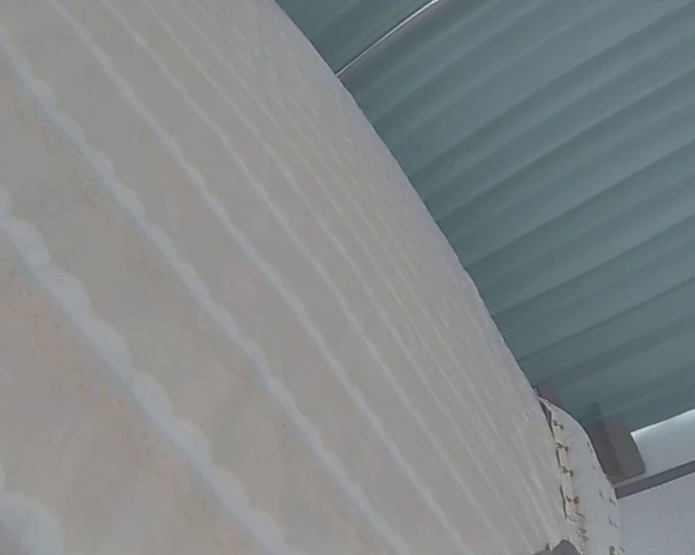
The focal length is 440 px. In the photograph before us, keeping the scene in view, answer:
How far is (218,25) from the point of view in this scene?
1.873 feet

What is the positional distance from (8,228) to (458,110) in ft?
4.927

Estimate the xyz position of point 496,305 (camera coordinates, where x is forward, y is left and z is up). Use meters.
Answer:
(1.623, -0.543, -0.086)

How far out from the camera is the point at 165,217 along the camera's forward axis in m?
0.251

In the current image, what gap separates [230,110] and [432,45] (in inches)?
48.29

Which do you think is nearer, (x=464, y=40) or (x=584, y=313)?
(x=464, y=40)

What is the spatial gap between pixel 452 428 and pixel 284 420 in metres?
0.308

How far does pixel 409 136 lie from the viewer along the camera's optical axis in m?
1.528

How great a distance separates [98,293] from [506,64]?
5.026 feet

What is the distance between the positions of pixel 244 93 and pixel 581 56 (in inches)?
51.29

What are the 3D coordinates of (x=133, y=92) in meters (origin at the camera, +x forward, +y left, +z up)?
(0.297, 0.146, 0.140)

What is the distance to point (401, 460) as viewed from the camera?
0.339 meters

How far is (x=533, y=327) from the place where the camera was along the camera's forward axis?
1.616 metres

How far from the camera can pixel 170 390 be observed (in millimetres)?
184

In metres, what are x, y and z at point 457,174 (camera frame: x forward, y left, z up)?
(1.529, -0.366, 0.351)

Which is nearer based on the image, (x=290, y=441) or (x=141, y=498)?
(x=141, y=498)

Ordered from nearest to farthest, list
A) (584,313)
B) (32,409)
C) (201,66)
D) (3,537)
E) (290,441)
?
1. (3,537)
2. (32,409)
3. (290,441)
4. (201,66)
5. (584,313)

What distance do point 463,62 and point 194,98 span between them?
1.285 m

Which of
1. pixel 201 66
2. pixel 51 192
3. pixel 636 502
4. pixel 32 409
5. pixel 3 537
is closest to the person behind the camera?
pixel 3 537

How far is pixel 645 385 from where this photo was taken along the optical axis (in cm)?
156.7

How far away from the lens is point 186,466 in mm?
167

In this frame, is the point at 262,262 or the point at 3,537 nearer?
the point at 3,537

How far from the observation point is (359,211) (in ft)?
1.995
